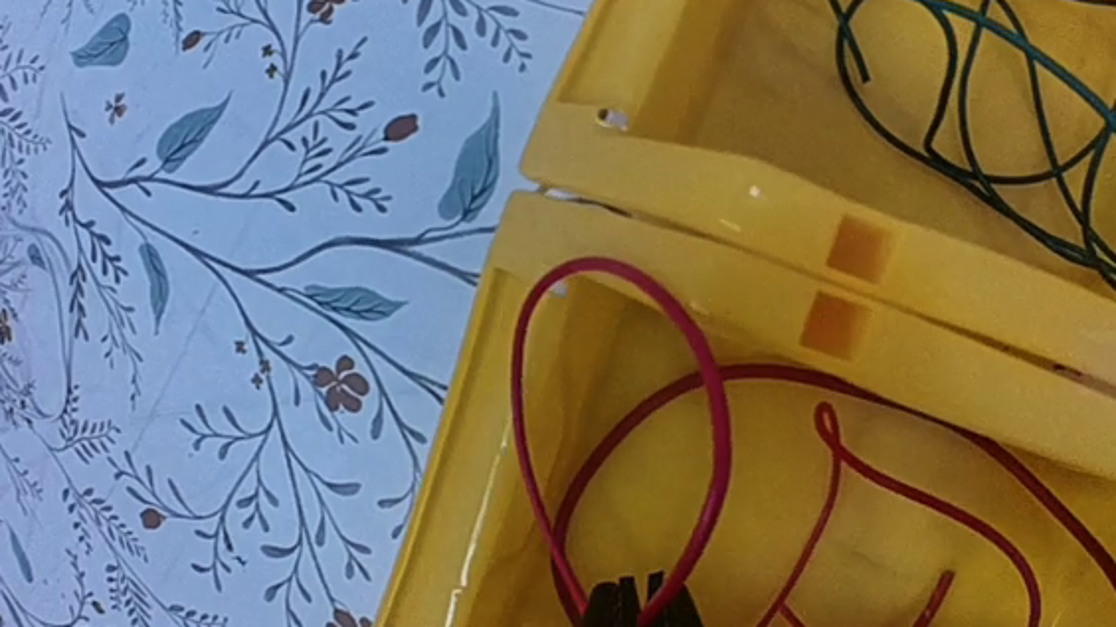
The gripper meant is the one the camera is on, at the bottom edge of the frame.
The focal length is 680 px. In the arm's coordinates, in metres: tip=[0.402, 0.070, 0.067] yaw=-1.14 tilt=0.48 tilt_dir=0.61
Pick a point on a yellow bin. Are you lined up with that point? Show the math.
Yellow bin: at (824, 256)
Spot straight below the gripper: (662, 493)
Gap right in the image ≈ 0.024 m
Gap up in the image ≈ 0.052 m
Image right, in the arm's axes = (cos(yaw), sin(yaw)) = (cos(-1.14), sin(-1.14)) = (0.418, -0.909)
Image up, in the arm's axes = (-sin(yaw), cos(yaw)) = (0.909, 0.418)
Move = gap right × image right + gap up × image up = 0.024 × (0.418, -0.909) + 0.052 × (0.909, 0.418) = (0.057, 0.000) m
Goal = tip + move = (0.402, 0.070) + (0.057, 0.000) = (0.459, 0.070) m
Length of the move = √(0.057² + 0.000²) = 0.057 m
Lined up (within 0.02 m)? 0.057 ≥ 0.02, so no
